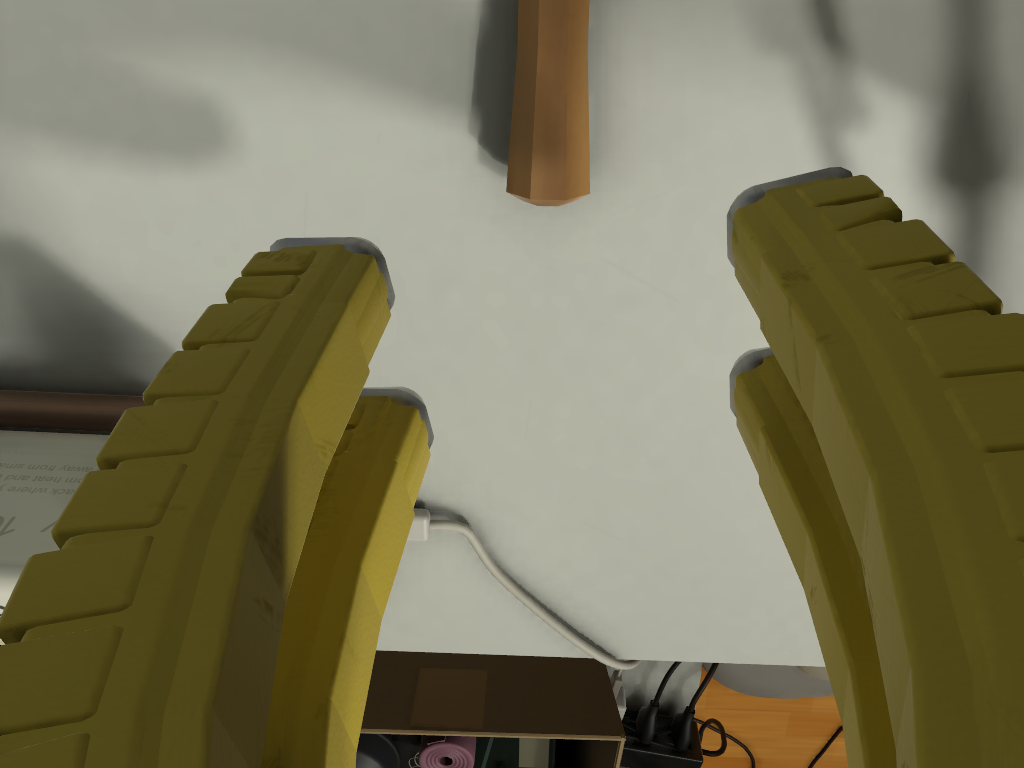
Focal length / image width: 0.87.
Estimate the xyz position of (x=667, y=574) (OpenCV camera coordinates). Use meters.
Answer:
(0.053, 0.065, 0.306)

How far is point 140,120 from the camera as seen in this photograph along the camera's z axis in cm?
23.8

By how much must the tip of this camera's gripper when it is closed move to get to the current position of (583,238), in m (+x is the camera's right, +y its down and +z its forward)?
(0.011, -0.034, 0.103)

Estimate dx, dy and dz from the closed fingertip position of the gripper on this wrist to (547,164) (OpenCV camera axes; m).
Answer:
(0.000, -0.047, 0.072)

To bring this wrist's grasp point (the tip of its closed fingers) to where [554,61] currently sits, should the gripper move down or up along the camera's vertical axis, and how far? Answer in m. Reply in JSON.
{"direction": "up", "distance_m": 0.069}

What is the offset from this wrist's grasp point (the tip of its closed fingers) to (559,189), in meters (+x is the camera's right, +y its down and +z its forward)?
(0.003, -0.041, 0.075)

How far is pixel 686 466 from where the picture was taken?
0.933 feet

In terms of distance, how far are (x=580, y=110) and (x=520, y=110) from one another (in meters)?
0.015

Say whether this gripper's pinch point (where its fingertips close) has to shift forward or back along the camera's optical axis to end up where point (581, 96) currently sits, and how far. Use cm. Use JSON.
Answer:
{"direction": "forward", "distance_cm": 6.9}

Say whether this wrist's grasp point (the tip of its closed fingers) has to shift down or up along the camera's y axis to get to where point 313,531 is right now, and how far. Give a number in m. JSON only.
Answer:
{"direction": "down", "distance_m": 0.028}

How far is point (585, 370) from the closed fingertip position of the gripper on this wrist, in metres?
0.123

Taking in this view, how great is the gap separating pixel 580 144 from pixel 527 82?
20 mm

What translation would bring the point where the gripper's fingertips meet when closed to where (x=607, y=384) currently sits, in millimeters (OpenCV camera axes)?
(20, 7, 125)

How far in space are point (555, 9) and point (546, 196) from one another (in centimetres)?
4.3

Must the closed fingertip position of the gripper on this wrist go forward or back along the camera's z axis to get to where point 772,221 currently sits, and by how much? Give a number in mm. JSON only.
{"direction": "back", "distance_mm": 23}

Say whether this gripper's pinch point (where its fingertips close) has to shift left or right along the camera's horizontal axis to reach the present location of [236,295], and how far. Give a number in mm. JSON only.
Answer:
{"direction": "left", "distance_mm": 49}

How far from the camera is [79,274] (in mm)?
260

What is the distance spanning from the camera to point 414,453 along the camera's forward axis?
151mm

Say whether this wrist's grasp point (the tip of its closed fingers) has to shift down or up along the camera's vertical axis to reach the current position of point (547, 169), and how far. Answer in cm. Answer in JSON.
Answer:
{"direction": "up", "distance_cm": 4.6}

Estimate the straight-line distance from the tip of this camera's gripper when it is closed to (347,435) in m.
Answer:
0.039
